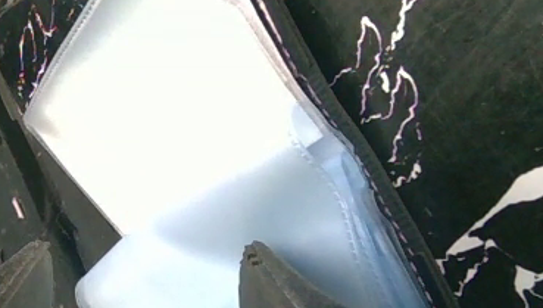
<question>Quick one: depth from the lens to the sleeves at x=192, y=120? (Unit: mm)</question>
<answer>I'd estimate 164 mm.</answer>
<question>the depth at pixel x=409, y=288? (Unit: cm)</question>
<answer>Maybe 14 cm.</answer>
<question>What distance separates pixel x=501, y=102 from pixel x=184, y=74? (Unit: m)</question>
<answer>Roughly 0.08 m.</answer>
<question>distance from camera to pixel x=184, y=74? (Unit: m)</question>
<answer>The camera is 0.16 m from pixel x=184, y=74.</answer>
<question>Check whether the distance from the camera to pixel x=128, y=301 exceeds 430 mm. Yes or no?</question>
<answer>no</answer>
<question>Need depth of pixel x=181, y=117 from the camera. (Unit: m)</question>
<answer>Approximately 0.17 m.</answer>
